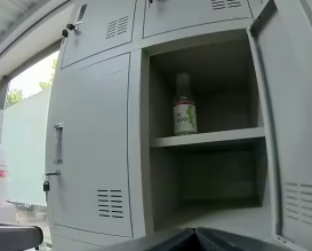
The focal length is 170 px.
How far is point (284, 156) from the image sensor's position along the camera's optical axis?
225 mm

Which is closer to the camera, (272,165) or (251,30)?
(272,165)

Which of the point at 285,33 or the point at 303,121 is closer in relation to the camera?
the point at 303,121

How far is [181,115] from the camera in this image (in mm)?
455

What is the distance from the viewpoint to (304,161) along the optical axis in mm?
178

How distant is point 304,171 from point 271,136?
3.35 inches

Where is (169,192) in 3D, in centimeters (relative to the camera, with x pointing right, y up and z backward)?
(3.9, -21.2, -52.9)

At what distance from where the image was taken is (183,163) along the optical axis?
2.347 feet

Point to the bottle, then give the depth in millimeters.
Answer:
[183, 108], 458 millimeters

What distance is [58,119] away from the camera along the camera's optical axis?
0.47m

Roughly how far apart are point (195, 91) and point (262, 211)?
514 millimetres

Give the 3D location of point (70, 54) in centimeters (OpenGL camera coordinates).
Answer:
(-27.2, 22.1, -52.2)

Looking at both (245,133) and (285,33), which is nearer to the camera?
(285,33)

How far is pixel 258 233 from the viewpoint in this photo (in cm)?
25.7

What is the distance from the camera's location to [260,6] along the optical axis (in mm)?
309

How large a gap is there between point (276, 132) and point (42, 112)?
7.339 feet

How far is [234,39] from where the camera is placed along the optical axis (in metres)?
0.34
